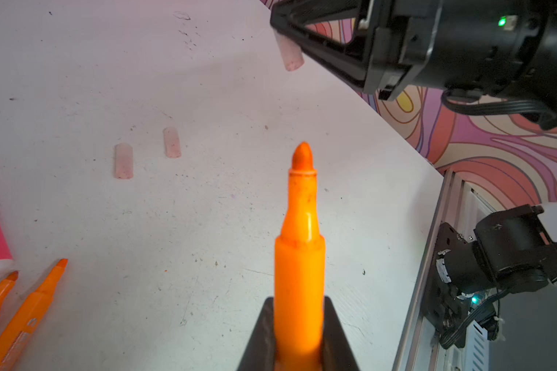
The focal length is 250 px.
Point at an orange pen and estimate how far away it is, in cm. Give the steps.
Pixel: (298, 262)
Opposite edges: (274, 269), (325, 269)
Apparent size = 325 − 274 = 51 px
True size ≈ 1.5 cm
Depth = focal length × true size / apparent size = 250 × 1.5 / 51 = 7.4 cm
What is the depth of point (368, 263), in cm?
34.8
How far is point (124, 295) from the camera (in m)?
0.212
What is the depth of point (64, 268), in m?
0.204
